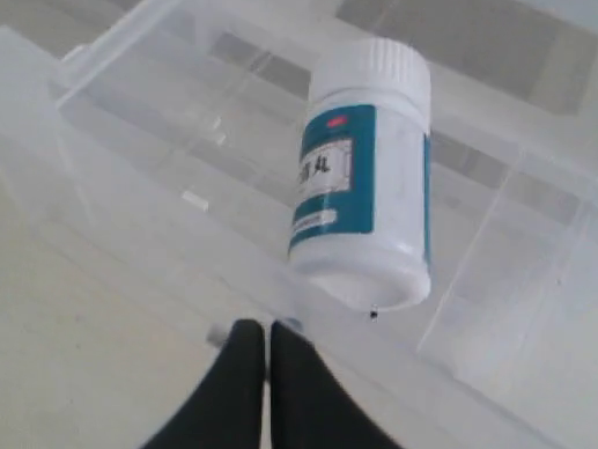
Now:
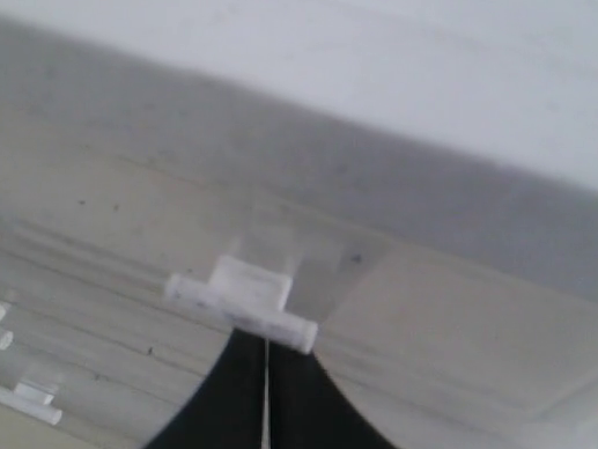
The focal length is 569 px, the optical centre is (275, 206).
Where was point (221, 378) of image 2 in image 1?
on the gripper
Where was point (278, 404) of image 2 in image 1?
on the gripper
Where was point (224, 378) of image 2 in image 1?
on the gripper
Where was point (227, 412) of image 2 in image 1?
on the gripper
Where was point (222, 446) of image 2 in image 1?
on the gripper
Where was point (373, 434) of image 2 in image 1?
on the gripper
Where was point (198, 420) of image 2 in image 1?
on the gripper
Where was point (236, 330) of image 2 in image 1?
on the gripper
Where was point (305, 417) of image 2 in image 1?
on the gripper
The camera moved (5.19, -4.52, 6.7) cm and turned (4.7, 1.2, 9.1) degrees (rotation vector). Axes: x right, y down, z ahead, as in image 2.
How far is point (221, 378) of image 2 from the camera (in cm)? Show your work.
Same point in image 1: it moves with the camera, so can't triangulate
Estimated depth ≈ 9.0 cm
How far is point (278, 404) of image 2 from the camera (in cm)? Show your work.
Same point in image 1: it moves with the camera, so can't triangulate
Estimated depth ≈ 8.8 cm
